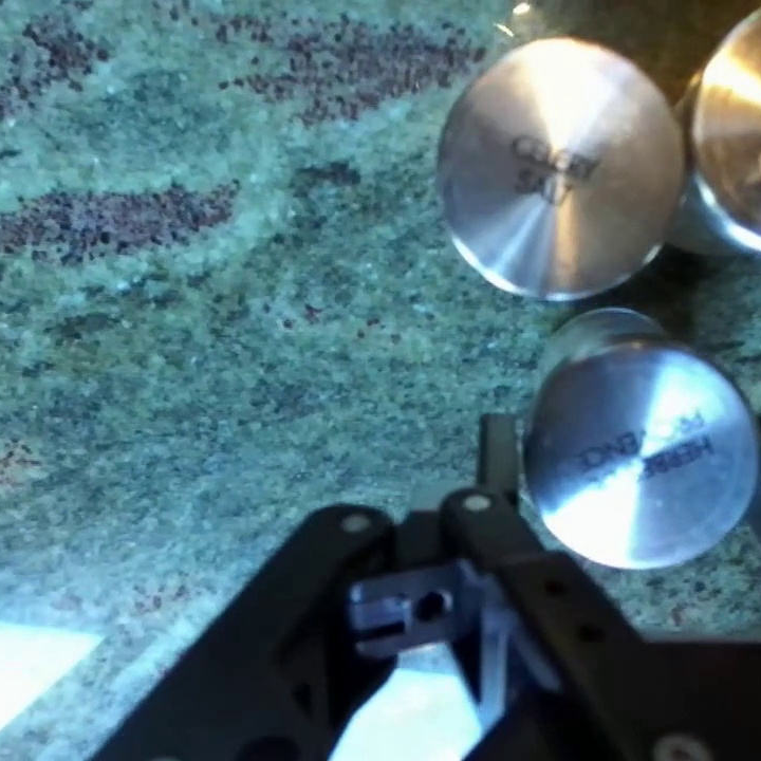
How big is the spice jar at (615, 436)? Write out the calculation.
Actual size ≈ 4.7 cm
Edges: (529, 415), (759, 473)
Size in pixels = √((759 - 529)² + (473 - 415)²) = 237 px
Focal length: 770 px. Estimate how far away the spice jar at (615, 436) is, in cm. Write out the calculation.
Depth = focal length × actual size / size in pixels = 770 × 4.7 / 237 = 15.3 cm
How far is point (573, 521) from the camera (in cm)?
15.7
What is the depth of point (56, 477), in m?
0.261
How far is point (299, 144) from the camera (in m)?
0.235
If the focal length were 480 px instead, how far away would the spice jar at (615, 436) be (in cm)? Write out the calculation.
Depth = focal length × actual size / size in pixels = 480 × 4.7 / 237 = 9.5 cm
